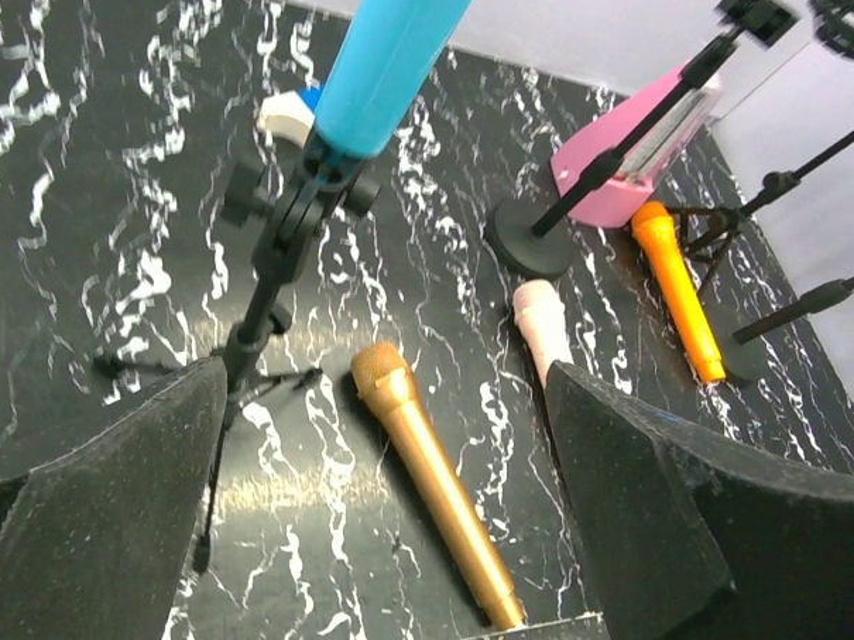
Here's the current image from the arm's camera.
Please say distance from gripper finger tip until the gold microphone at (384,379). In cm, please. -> 28.6
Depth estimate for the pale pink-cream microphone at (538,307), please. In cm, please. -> 53.6
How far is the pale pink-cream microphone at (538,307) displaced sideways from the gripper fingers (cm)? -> 14.3 right
